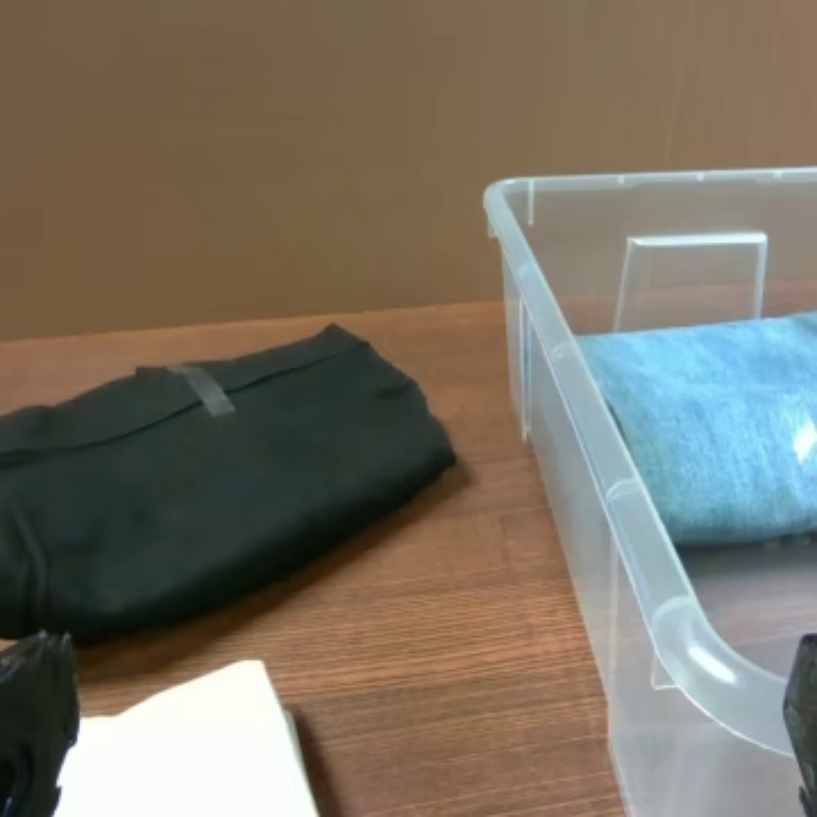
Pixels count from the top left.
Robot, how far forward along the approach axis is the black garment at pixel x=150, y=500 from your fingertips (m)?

0.219 m forward.

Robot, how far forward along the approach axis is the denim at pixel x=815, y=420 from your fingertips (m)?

0.238 m forward.

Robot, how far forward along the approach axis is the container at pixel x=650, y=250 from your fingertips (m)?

0.393 m forward.

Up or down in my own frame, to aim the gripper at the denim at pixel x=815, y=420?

Move the gripper down.

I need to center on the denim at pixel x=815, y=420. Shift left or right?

My answer: right.

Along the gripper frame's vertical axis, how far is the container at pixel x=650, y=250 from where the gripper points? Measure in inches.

Move 1.7 in down.

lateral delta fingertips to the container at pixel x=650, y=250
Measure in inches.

About 5.3 in right.

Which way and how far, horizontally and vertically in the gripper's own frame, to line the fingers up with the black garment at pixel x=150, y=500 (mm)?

You'd move 134 mm left and 117 mm down.

